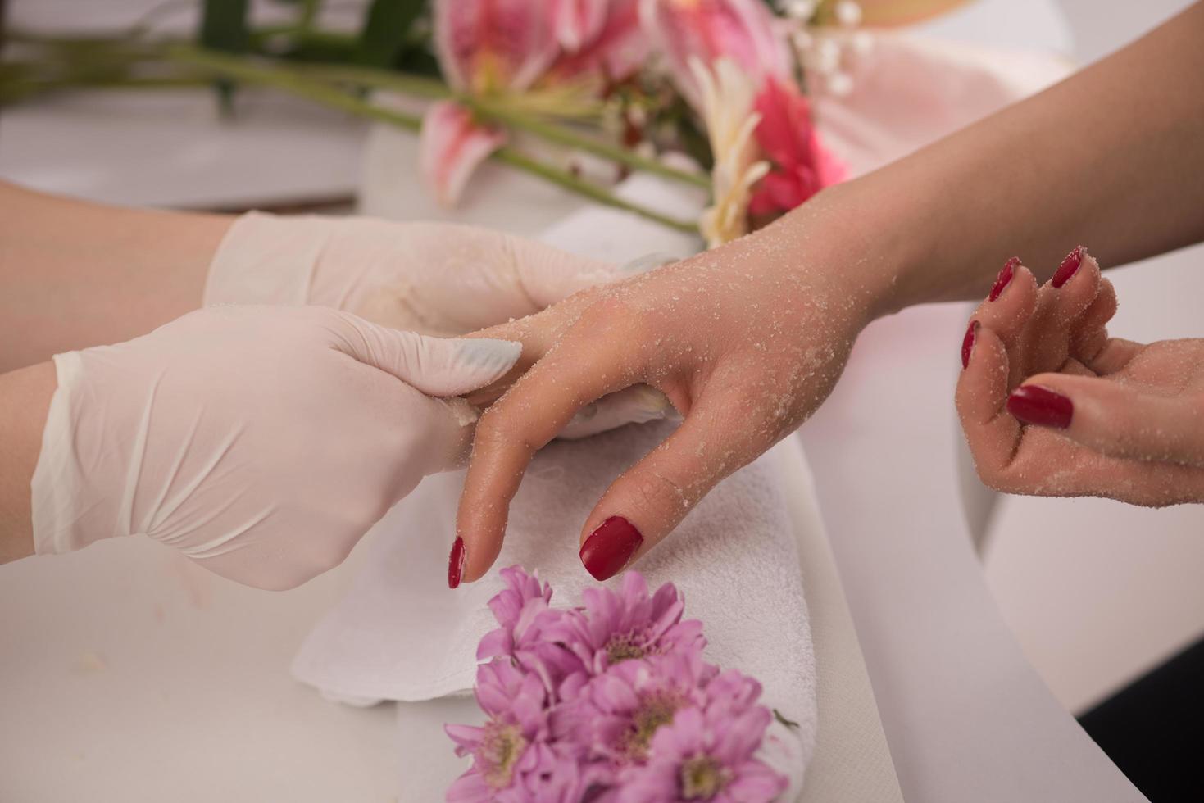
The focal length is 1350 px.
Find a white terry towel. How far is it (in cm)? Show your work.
Pixel: (542, 538)
Edge pixels: (318, 625), (795, 564)
Size in pixels = √((795 − 318)² + (625 − 564)²) = 481 px
True size ≈ 17.6 cm
Depth = focal length × true size / size in pixels = 1350 × 17.6 / 481 = 49.4 cm
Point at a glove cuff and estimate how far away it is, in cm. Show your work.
Pixel: (56, 469)
Edge pixels: (52, 554), (64, 354)
Size in pixels = √((64 − 52)² + (554 − 354)²) = 200 px
True size ≈ 6.4 cm
Depth = focal length × true size / size in pixels = 1350 × 6.4 / 200 = 43.2 cm
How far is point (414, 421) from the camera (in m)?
0.459
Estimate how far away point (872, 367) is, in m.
0.653
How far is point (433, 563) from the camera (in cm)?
52.6
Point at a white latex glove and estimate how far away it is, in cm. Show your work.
Pixel: (253, 436)
Edge pixels: (33, 479), (513, 364)
Size in pixels = √((513 − 33)² + (479 − 364)²) = 494 px
True size ≈ 16.2 cm
Depth = focal length × true size / size in pixels = 1350 × 16.2 / 494 = 44.3 cm
